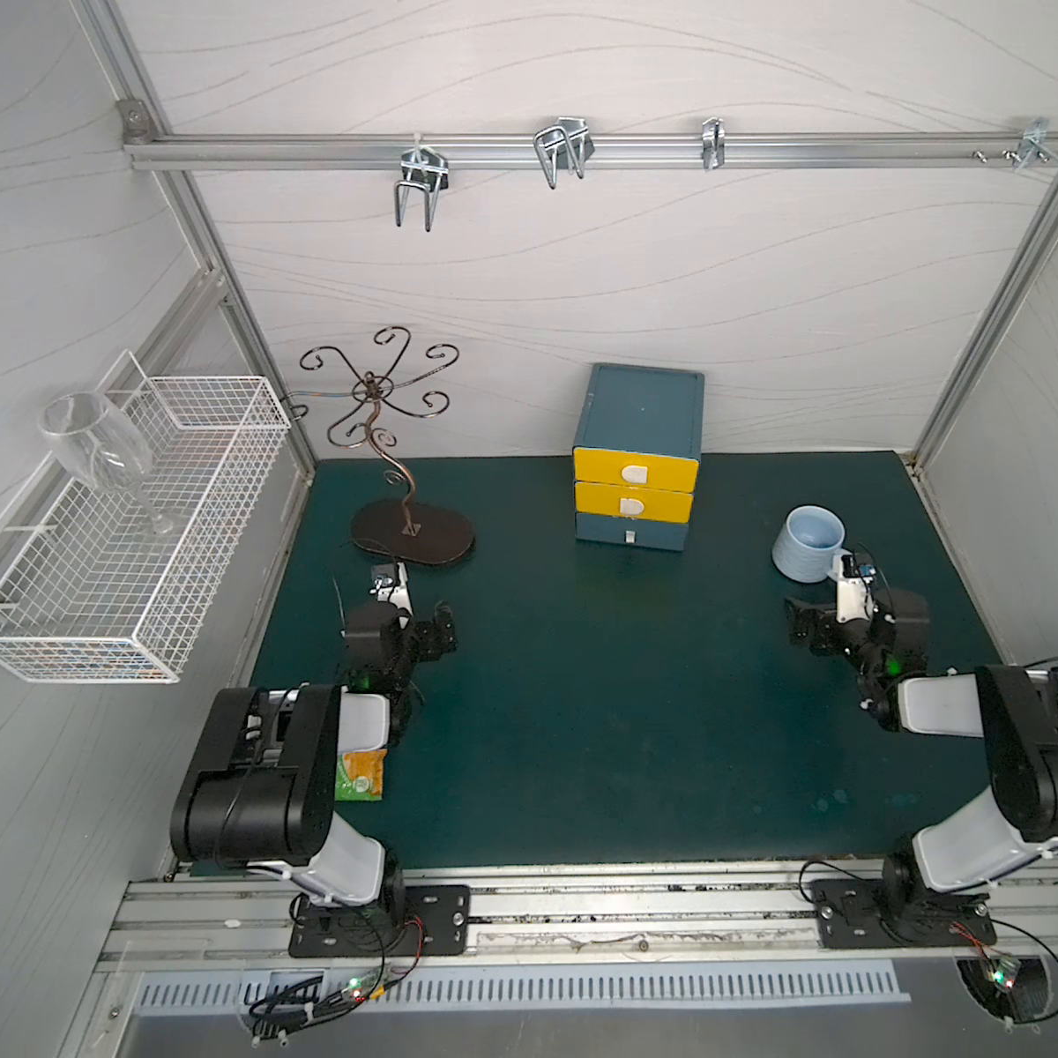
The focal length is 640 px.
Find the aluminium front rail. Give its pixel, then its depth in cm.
(174, 922), 76.3 cm
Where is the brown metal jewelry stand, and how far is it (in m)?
(391, 528), 1.107 m
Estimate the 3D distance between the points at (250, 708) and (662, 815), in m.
0.542
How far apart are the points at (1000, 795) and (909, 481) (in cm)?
81.8
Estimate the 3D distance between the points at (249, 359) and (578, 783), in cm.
83.6
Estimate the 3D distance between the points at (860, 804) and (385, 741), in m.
0.605
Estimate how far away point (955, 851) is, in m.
0.606
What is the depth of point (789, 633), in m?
0.901
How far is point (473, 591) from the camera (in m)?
1.108
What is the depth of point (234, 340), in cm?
101.8
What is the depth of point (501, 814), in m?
0.839
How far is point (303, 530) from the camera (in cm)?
112.4
